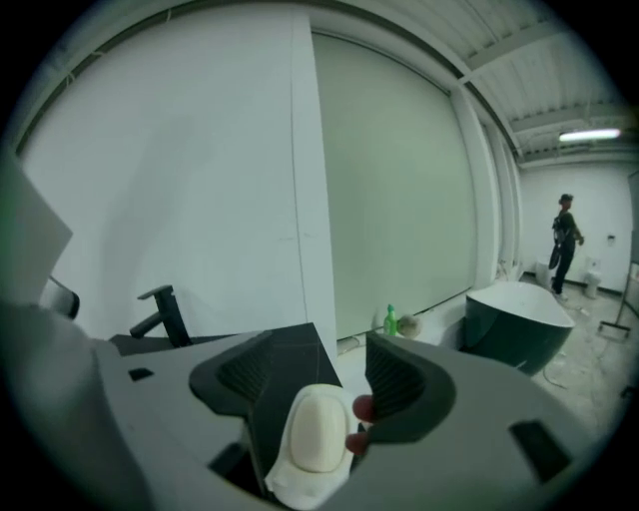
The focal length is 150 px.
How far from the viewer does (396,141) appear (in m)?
0.667

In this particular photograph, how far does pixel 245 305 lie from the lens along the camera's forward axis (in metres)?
0.388

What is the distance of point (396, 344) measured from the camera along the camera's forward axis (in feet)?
0.221

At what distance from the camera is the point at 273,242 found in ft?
1.284

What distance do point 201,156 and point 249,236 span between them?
0.893ft

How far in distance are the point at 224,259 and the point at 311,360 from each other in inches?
12.96

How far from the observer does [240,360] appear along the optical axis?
5.5cm

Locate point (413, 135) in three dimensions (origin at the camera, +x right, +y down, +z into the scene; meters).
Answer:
(0.581, -0.764, 0.699)

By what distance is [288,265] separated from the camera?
1.342 feet

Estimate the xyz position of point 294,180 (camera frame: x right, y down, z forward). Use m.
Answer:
(-0.074, -0.212, 0.385)

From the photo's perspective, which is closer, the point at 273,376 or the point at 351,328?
the point at 273,376

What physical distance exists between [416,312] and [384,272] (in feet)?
1.453

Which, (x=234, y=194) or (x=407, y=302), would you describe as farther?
(x=407, y=302)

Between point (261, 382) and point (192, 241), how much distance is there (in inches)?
16.53

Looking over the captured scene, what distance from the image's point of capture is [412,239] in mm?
772

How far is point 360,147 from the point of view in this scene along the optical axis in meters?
0.614

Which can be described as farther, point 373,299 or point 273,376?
point 373,299

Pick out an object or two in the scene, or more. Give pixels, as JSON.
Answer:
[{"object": "white dish", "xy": [296, 491]}]
